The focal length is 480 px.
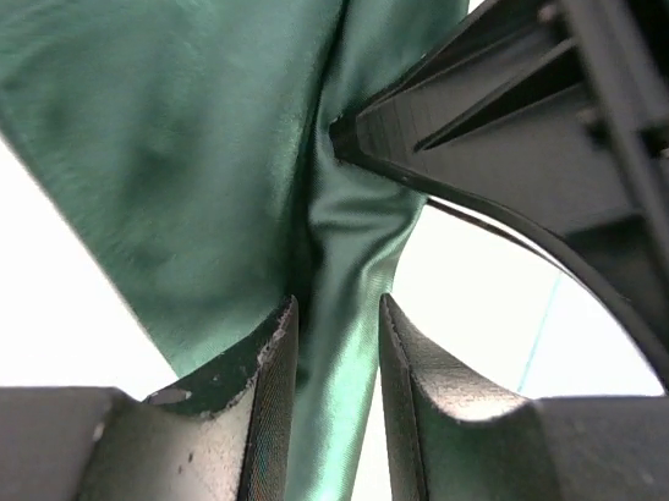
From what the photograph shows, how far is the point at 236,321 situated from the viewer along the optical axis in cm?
16.1

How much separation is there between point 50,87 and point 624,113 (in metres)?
0.125

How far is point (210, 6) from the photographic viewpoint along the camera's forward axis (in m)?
0.131

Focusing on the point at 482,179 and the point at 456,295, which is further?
the point at 456,295

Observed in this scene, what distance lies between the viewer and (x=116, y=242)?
13.0 centimetres

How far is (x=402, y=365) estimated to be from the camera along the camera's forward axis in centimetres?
9.0

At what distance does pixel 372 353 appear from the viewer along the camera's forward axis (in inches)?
6.63

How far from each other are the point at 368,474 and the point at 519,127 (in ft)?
0.618

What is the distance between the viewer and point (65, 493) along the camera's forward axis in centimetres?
3.2

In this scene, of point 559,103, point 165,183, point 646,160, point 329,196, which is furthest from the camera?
point 329,196

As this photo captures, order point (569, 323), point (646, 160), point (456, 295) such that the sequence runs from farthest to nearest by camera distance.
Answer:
point (569, 323)
point (456, 295)
point (646, 160)

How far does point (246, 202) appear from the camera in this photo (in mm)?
152

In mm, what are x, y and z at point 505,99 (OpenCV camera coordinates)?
(42, -37, 116)

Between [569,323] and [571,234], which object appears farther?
[569,323]

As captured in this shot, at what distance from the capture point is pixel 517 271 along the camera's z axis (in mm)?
295

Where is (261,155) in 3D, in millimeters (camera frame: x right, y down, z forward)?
(-23, -30, 151)

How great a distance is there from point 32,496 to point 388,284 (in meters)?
0.145

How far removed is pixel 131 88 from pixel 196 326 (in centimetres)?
7.3

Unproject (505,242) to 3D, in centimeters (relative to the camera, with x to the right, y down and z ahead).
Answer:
(9.9, -0.5, 27.5)

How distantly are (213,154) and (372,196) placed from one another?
5.3 centimetres

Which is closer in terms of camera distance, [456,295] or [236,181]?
[236,181]

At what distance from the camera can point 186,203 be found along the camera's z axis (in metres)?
0.140

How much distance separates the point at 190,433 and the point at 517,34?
0.122 meters
